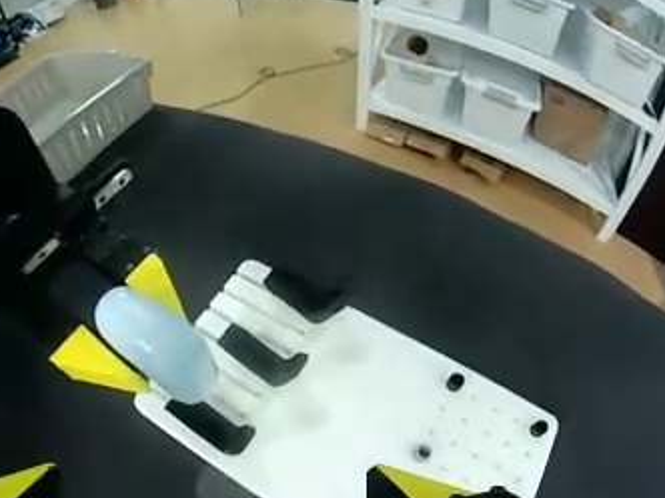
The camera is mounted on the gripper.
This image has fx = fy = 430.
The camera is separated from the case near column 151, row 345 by 13 cm.
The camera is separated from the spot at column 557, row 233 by 150 cm.
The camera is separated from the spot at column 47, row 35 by 287 cm.
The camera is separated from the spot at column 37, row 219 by 18 cm.
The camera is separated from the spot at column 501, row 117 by 145 cm.
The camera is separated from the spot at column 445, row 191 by 45 cm.
